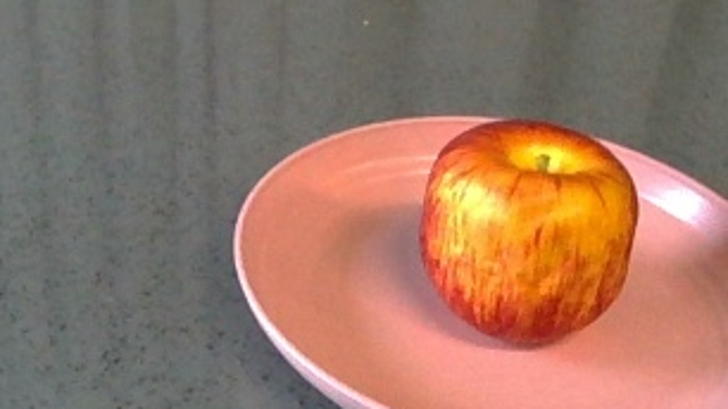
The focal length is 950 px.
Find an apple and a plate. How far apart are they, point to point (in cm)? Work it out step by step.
Apple: pixel (529, 212), depth: about 29.0 cm
Plate: pixel (650, 388), depth: about 30.6 cm
Offset in the image plane: about 7.3 cm
Depth offset = 30.6 - 29.0 = 1.6 cm
Total distance = sqrt(offset in the image plane^2 + depth offset^2) = sqrt(7.3^2 + 1.6^2) = 7.5 cm
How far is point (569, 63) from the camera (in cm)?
54.7
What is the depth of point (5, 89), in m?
0.505
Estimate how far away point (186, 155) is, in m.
0.445
